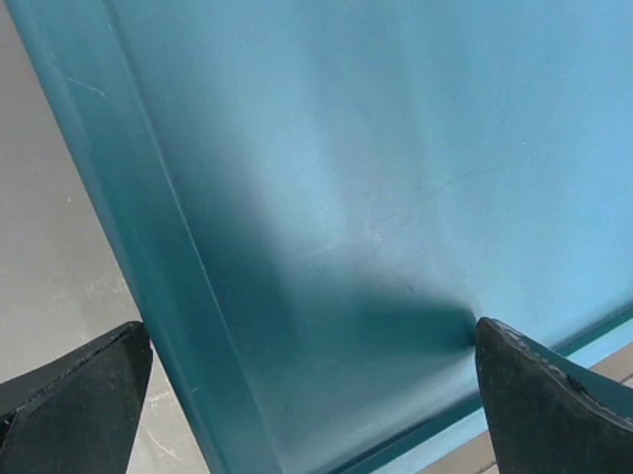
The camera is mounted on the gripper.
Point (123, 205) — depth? 10.8 centimetres
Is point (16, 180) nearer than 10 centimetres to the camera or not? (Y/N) N
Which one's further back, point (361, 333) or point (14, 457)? point (361, 333)
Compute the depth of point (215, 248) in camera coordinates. 11.8 centimetres
